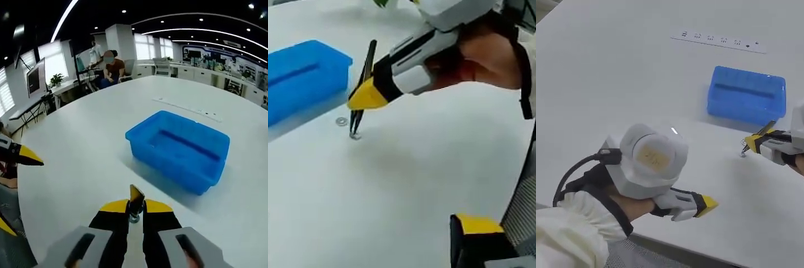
Of the washer near (341, 121) and pixel (454, 237), the one nearer the lens is pixel (454, 237).
Seen from the camera, pixel (331, 10) lies at a depth of 66.2cm.
Pixel (350, 261) appears at a camera distance of 15.7cm.
Of pixel (304, 141) and pixel (353, 68), the one in front from the camera's view is pixel (304, 141).
Of the two, pixel (282, 154) and pixel (441, 135), the farther is pixel (441, 135).
